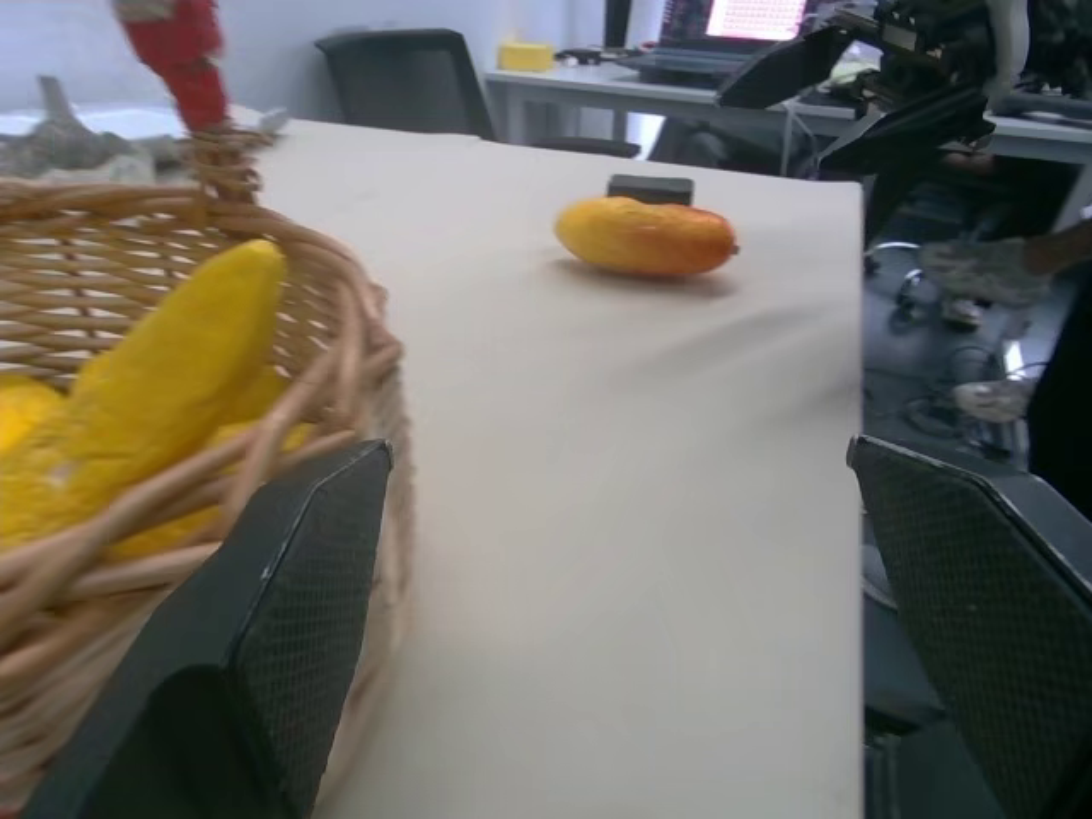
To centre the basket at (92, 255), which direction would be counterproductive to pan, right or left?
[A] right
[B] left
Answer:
A
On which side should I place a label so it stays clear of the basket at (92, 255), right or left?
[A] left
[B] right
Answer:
B
